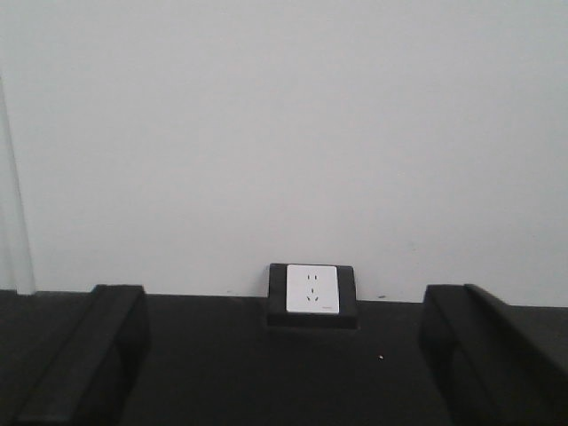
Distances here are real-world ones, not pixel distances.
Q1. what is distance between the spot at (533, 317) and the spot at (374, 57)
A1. 52.8 centimetres or so.

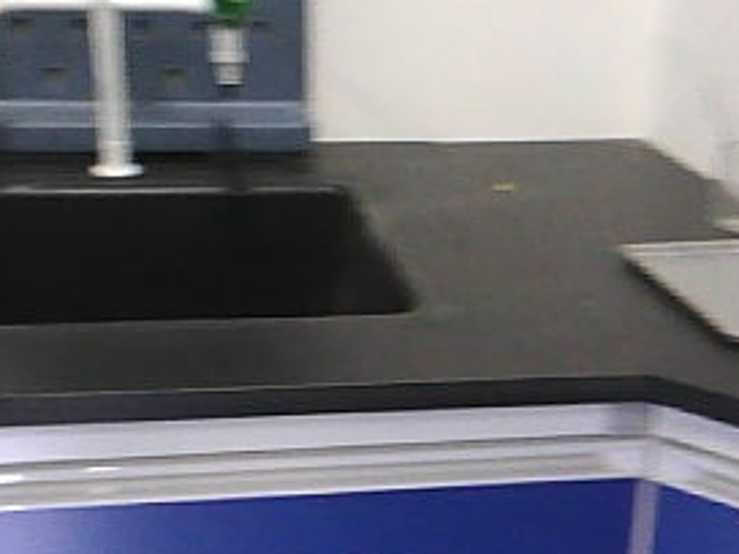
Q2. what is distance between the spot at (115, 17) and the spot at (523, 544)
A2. 74.0 centimetres or so.

